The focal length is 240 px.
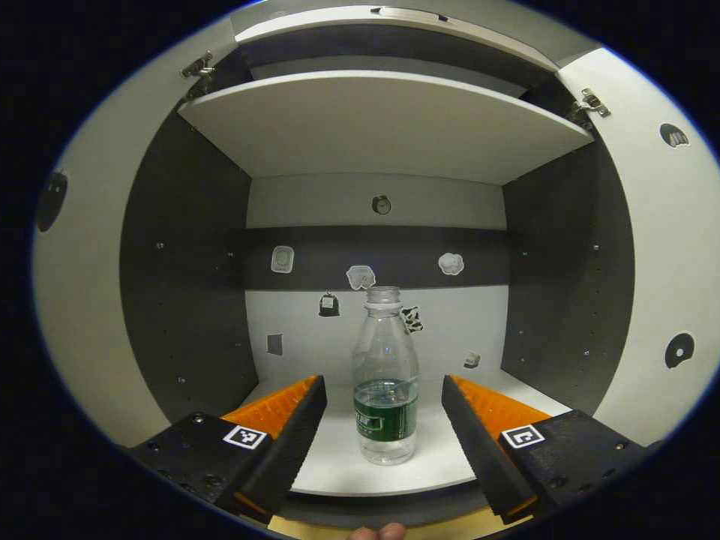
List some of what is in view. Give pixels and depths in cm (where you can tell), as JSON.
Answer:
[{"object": "back wall", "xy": [445, 322], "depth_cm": 38.7}, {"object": "clear plastic bottle", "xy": [385, 390]}]

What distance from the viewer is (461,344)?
15.31 inches

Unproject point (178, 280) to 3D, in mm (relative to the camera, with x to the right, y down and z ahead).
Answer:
(-194, 11, 200)

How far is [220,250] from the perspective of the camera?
0.974 ft

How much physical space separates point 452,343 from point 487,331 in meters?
0.07

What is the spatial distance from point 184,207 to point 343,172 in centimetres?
27.3

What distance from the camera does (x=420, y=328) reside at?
38.6 cm

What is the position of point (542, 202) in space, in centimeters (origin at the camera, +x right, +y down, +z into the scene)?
(28.7, -12.5, 28.6)

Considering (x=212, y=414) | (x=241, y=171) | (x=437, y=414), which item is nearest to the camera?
(x=212, y=414)

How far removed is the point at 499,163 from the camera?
303 millimetres

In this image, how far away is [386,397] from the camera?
0.558ft

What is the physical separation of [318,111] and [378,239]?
243mm

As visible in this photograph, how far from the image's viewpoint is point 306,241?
38.4 cm

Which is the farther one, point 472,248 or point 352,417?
point 472,248

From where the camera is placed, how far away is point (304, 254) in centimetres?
38.3

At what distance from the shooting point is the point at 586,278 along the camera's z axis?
0.20 metres

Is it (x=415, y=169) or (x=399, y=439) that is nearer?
(x=399, y=439)

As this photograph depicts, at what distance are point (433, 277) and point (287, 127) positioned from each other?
0.34 m
